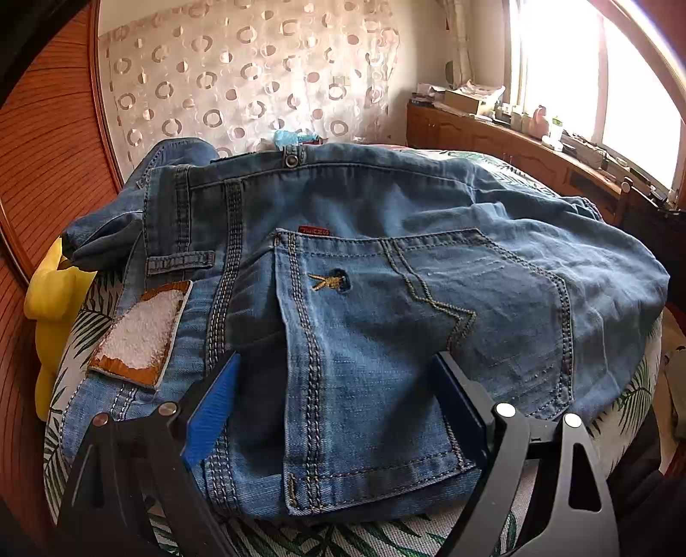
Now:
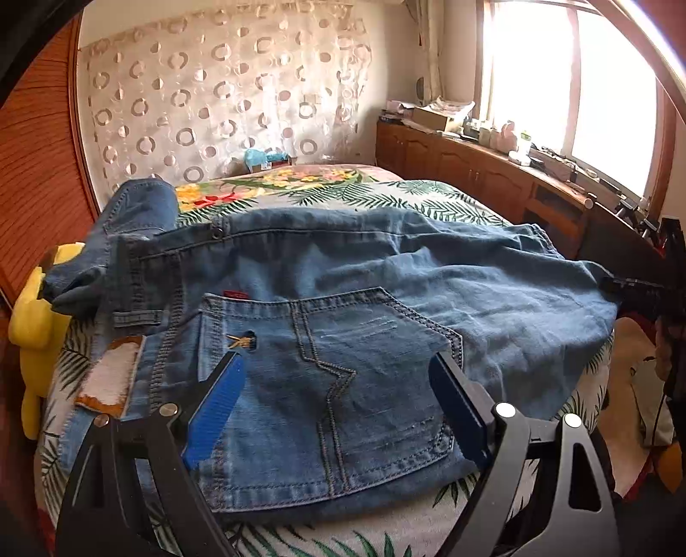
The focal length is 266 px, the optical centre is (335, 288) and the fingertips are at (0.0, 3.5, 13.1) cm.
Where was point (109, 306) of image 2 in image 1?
[143, 250]
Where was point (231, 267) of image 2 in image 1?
[305, 202]
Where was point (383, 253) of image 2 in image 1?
[463, 202]
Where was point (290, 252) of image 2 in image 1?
[373, 190]
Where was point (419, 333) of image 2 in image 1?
[526, 274]
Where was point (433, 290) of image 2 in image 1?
[520, 239]
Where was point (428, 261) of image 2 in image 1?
[505, 214]
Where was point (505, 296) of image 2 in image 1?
[582, 252]
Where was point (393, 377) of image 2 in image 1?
[512, 319]
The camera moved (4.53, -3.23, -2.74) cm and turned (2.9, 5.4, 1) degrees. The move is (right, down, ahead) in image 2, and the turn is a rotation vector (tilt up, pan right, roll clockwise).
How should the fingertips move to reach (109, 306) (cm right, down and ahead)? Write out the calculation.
Same point in image 1: (143, 250)
Lens distortion: too large to triangulate
Depth ≈ 16.5 cm
Right of the camera ≈ -19.4 cm
Down from the camera ≈ 1.6 cm
From the fingertips = (right, down, depth) − fingertips = (-19.4, 1.6, 16.5) − (0.0, 3.5, 13.1) = (-19.4, -1.9, 3.4) cm
Between the fingers? no
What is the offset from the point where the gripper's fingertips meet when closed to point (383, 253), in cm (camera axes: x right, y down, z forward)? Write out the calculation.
Same point in image 1: (463, 202)
Lens distortion: too large to triangulate
Depth ≈ 23.9 cm
Right of the camera = (x − centre x) × depth ÷ focal length = (383 − 335) × 23.9 ÷ 266 = 4.3 cm
Down from the camera = (y − centre y) × depth ÷ focal length = (253 − 288) × 23.9 ÷ 266 = -3.1 cm
From the fingertips = (right, down, depth) − fingertips = (4.3, -3.1, 23.9) − (0.0, 3.5, 13.1) = (4.3, -6.6, 10.8) cm
Between the fingers? no
